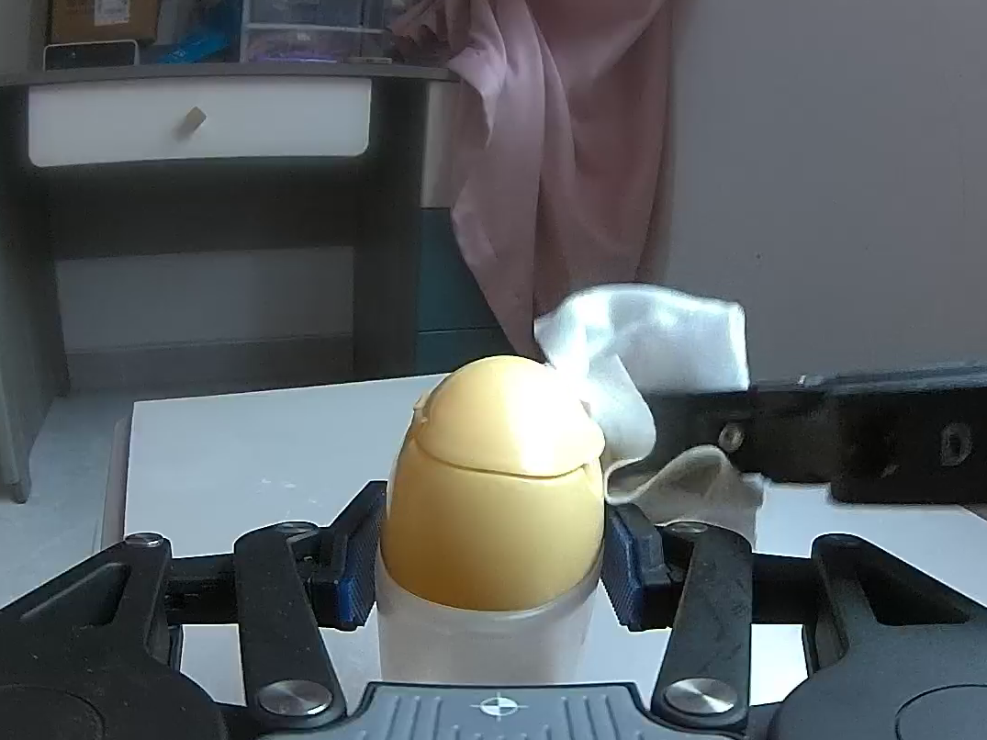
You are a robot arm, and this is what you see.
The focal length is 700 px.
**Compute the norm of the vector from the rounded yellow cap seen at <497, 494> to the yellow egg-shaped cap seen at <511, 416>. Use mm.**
12 mm

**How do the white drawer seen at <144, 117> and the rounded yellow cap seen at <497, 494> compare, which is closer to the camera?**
the rounded yellow cap

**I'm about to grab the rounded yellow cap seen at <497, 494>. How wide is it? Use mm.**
35 mm

